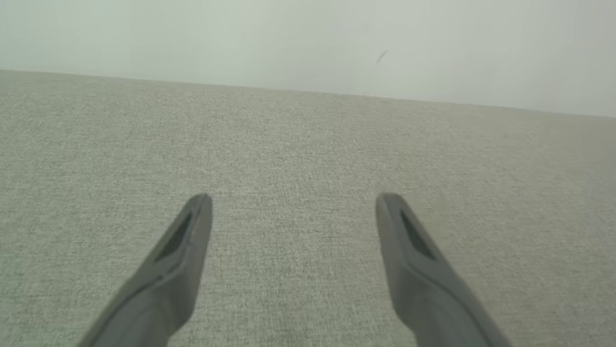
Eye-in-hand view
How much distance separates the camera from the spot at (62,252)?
around 17.9 centimetres
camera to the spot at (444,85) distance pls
around 62.7 centimetres
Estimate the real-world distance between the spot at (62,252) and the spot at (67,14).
around 40.2 centimetres
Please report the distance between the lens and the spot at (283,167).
around 26.4 centimetres
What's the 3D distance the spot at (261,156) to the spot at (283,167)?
around 1.9 centimetres
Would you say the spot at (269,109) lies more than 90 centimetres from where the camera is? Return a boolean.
false
